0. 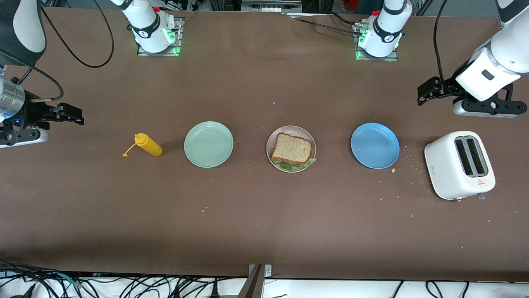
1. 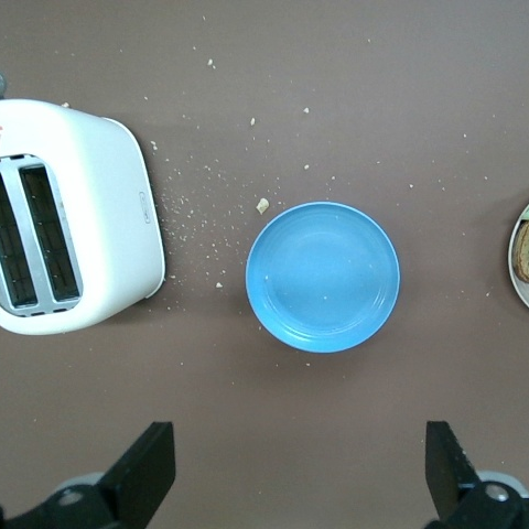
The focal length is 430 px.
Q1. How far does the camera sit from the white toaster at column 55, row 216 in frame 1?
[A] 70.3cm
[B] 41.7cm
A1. [B]

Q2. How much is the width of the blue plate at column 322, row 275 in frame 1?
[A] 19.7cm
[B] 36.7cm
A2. [A]

